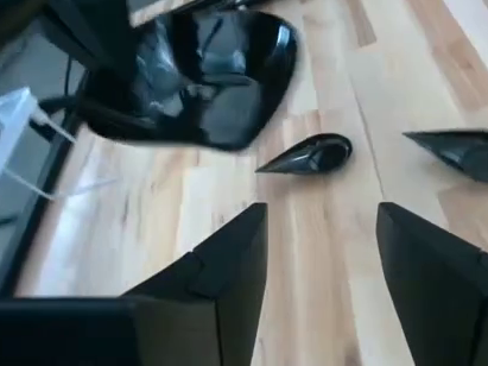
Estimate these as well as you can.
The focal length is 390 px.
### Does the glossy black teardrop-shaped mini plate at (x=475, y=151) lie closer than 10 centimeters to the tips of the claw? Answer yes or no.
No.

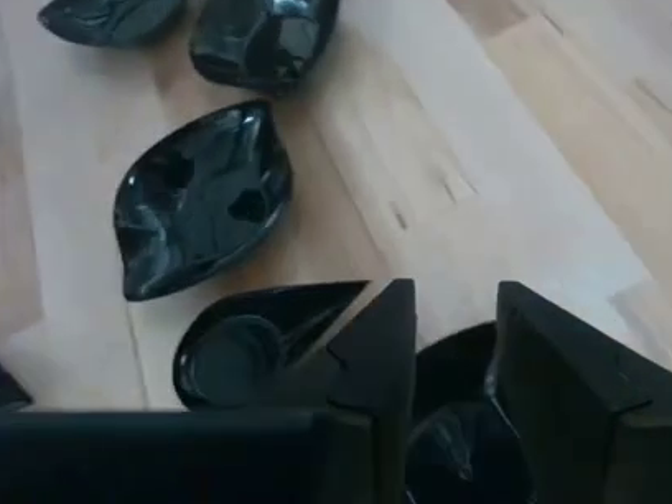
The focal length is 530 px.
### Does the black plate at (x=205, y=188) lie closer than 9 centimeters to the tips of the claw? Answer yes or no.
No.

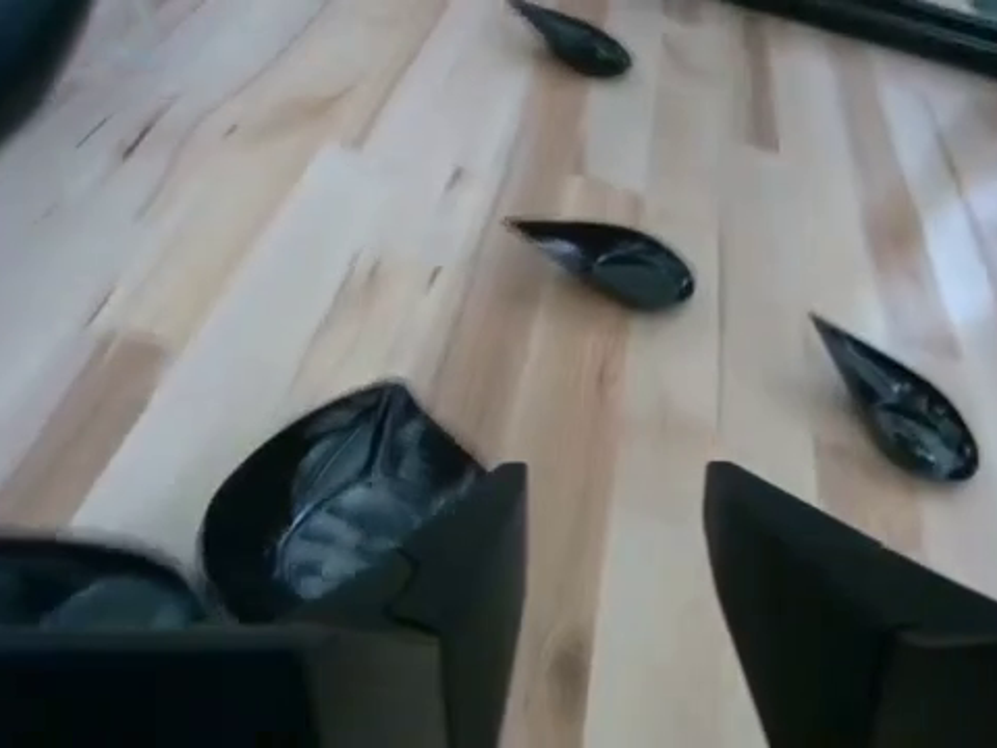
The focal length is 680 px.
### Does the black plate at (x=921, y=435) lie closer than 60 centimeters to the tips of the claw? Answer yes or no.
Yes.

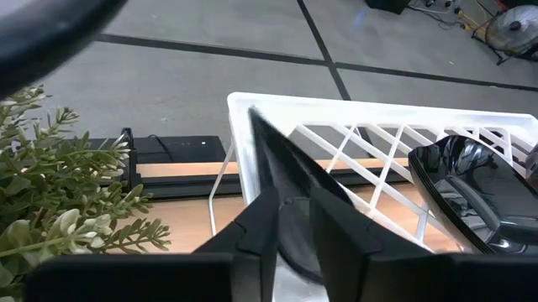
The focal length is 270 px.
### Does the glossy black teardrop-shaped mini plate at (x=481, y=197) lie closer than 8 centimeters to the tips of the claw? Answer yes or no.
No.

